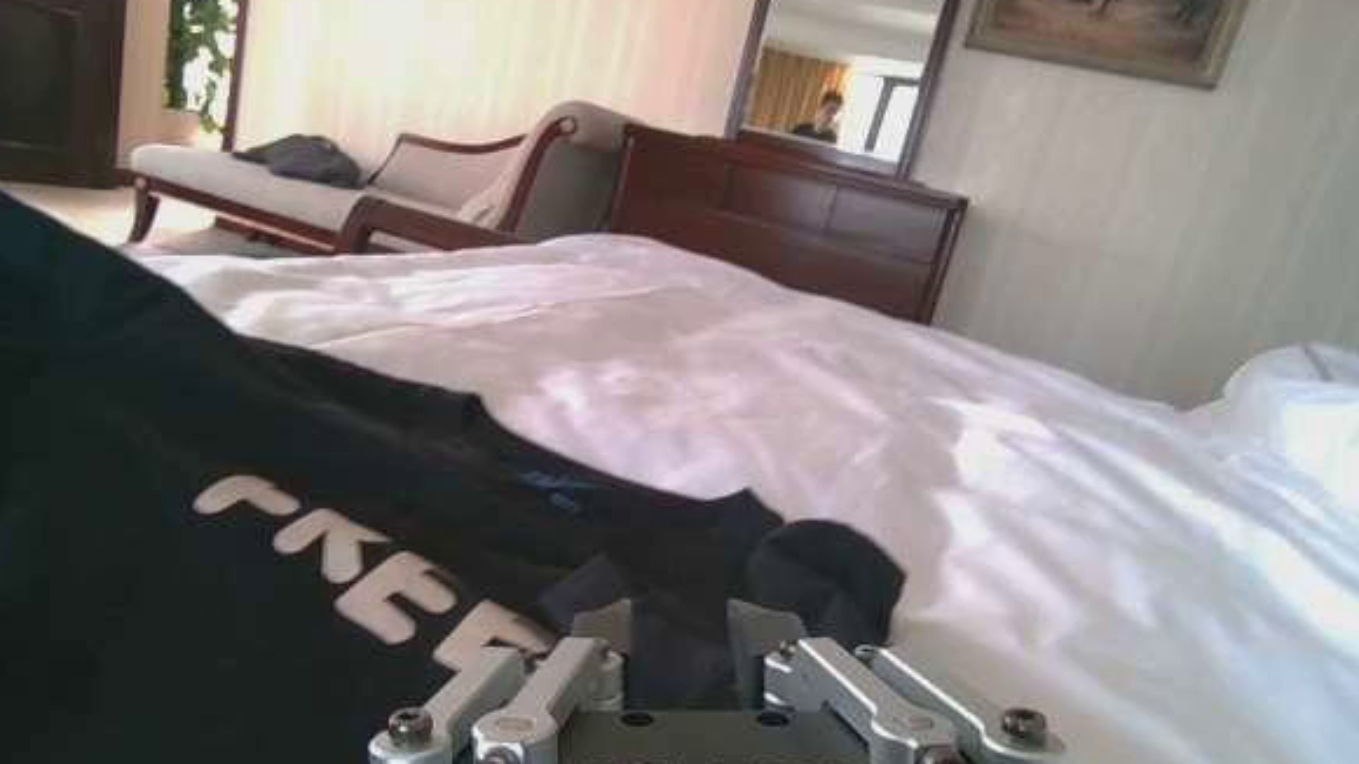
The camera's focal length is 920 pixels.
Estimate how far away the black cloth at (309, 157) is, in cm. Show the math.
Physical size ≈ 43.3 cm
Opposite edges: (255, 147), (356, 167)
Size in the image = sqrt((356 - 255)^2 + (167 - 147)^2) = 103 px
Distance from the camera = focal length * physical size / size in the image = 920 * 43.3 / 103 = 386.8 cm
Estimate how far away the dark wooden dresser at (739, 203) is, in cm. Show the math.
Physical size ≈ 112.9 cm
Opposite edges: (623, 171), (948, 262)
Size in the image = sqrt((948 - 623)^2 + (262 - 171)^2) = 337 px
Distance from the camera = focal length * physical size / size in the image = 920 * 112.9 / 337 = 308.2 cm
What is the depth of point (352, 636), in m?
0.309
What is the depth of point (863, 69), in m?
3.255
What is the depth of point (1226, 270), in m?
3.021
